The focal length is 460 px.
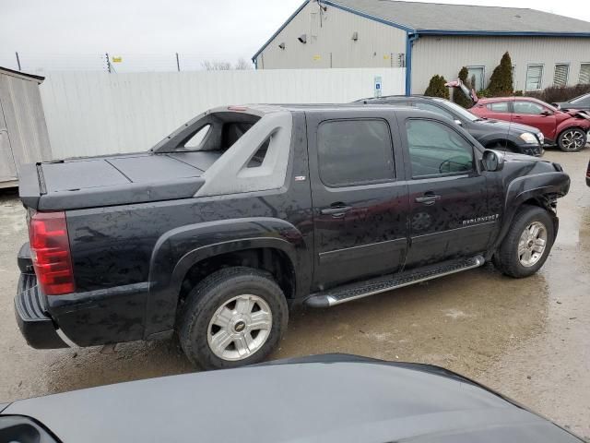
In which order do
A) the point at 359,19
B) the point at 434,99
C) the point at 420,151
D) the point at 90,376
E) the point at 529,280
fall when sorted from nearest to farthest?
the point at 90,376 → the point at 420,151 → the point at 529,280 → the point at 434,99 → the point at 359,19

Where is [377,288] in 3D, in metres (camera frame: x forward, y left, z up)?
(3.67, -0.66, -0.54)

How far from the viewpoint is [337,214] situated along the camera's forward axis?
3.32 meters

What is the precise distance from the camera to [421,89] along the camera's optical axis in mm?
19172

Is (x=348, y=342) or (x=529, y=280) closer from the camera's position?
(x=348, y=342)

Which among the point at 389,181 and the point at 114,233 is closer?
the point at 114,233

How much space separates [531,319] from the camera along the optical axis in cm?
393

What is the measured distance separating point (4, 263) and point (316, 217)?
163 inches

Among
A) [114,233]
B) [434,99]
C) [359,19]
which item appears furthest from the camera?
[359,19]

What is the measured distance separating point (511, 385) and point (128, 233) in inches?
105

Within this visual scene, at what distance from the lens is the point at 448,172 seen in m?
4.01

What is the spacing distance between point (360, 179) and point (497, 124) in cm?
789

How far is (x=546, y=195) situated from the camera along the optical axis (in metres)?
4.68

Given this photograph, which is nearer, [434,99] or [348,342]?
[348,342]

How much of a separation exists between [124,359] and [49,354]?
0.61m

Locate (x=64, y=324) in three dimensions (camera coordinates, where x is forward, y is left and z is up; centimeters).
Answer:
(261, 132, -59)

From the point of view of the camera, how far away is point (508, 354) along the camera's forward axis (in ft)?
11.3

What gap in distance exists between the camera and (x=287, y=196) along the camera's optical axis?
10.3 ft

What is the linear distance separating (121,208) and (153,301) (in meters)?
0.60

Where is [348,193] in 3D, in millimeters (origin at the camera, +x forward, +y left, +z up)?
(3375, -391, 207)

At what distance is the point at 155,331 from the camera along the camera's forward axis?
2896 mm

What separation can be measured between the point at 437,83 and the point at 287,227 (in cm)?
1735

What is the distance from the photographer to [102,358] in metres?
3.49
